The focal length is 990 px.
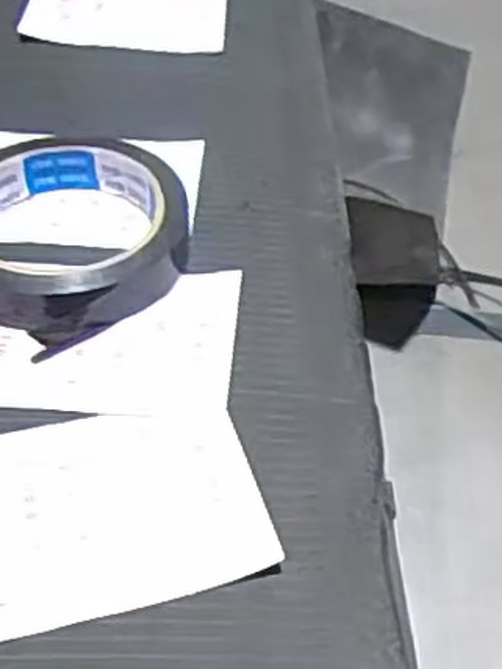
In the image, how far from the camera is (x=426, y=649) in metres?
1.223

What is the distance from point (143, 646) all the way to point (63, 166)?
22.2cm

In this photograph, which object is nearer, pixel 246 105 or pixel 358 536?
pixel 358 536

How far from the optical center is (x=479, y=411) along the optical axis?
146.1 centimetres

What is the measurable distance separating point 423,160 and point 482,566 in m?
0.876

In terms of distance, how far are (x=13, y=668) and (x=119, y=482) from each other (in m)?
0.069

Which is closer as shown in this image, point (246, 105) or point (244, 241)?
point (244, 241)

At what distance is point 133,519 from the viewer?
1.019 ft

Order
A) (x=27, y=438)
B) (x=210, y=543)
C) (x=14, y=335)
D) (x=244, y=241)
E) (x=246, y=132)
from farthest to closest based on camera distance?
1. (x=246, y=132)
2. (x=244, y=241)
3. (x=14, y=335)
4. (x=27, y=438)
5. (x=210, y=543)

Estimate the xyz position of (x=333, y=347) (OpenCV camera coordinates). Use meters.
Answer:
(0.032, 0.005, 0.377)

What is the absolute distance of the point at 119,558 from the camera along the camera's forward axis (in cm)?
30.0

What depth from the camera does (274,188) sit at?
44.6 cm

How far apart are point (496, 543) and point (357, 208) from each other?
0.501 metres

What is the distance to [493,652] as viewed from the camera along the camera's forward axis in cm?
121.2

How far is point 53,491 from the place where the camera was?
0.318 m

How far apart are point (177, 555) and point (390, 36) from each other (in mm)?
1715

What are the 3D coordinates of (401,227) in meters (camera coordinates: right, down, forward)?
(0.221, -0.157, 1.462)

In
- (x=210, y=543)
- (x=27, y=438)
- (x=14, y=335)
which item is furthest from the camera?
(x=14, y=335)

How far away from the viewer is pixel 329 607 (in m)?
0.294

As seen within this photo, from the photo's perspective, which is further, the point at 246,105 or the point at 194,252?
the point at 246,105

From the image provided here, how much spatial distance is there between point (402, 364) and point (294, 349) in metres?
1.157

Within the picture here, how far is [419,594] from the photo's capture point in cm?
127.2

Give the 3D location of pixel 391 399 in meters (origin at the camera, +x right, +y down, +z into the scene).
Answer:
(0.209, 0.097, 1.466)
